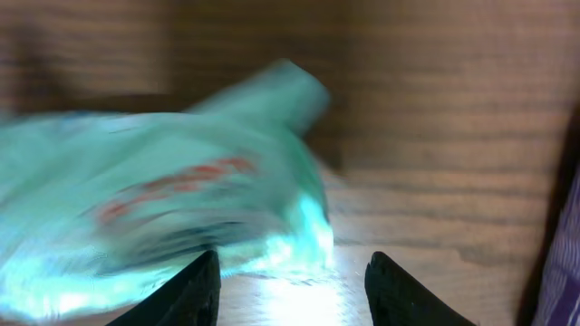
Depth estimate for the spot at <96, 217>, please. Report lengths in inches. 4.3 in
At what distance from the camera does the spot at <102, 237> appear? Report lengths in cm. 11.2 cm
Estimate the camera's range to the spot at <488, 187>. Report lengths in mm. 128 mm
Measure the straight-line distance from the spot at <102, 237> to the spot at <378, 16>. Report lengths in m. 0.132 m
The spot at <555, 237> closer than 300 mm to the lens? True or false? true
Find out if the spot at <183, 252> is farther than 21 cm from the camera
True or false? false
